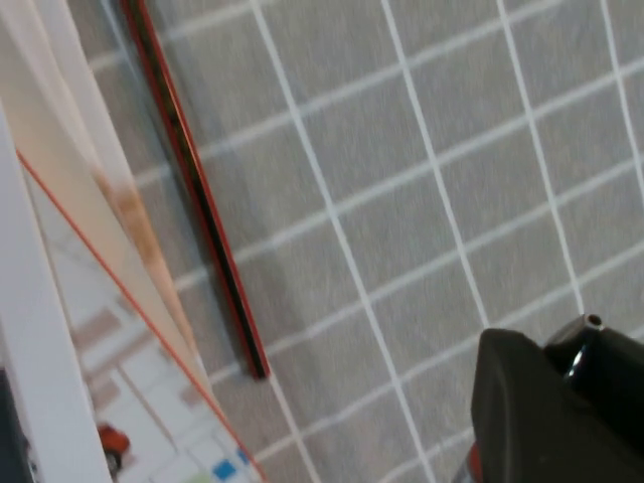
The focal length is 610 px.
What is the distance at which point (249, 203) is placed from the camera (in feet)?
0.74

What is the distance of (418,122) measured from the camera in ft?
0.79

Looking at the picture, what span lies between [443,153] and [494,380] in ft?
0.52

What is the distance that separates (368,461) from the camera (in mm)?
261

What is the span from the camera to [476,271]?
0.852 ft

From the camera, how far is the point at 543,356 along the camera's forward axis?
4.23 inches

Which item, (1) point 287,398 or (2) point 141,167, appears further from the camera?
(1) point 287,398

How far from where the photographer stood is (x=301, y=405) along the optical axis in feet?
0.81

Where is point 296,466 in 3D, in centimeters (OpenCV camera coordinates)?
(-0.8, 8.9, 25.2)

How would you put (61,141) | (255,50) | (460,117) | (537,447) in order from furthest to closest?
(460,117) → (255,50) → (61,141) → (537,447)

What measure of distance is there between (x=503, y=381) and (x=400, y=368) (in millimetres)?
163

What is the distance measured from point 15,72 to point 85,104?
0.02 meters

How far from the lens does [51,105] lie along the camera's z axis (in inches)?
7.65

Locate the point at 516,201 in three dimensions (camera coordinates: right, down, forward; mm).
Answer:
(85, -20, 259)

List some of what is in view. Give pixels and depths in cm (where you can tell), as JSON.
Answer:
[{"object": "thin red-and-black pencil", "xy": [196, 200], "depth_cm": 22.0}, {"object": "red pen", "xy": [472, 467]}]

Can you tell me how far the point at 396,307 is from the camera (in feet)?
0.83

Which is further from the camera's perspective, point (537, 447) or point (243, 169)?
point (243, 169)

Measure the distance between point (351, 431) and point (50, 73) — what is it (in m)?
0.18
